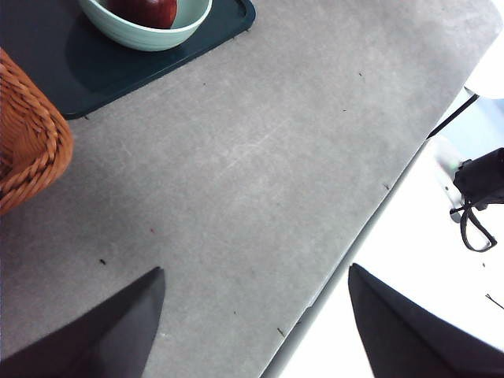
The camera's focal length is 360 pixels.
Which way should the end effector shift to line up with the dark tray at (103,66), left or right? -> left
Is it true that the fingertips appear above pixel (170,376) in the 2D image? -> yes
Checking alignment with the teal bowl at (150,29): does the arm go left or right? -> left
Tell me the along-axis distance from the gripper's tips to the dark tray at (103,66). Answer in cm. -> about 23.4 cm
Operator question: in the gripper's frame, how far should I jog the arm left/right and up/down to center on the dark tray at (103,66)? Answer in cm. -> left 13.9 cm / up 6.2 cm
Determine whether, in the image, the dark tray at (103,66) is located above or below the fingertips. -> above
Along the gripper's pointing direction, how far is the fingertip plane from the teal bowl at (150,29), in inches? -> about 8.5 in
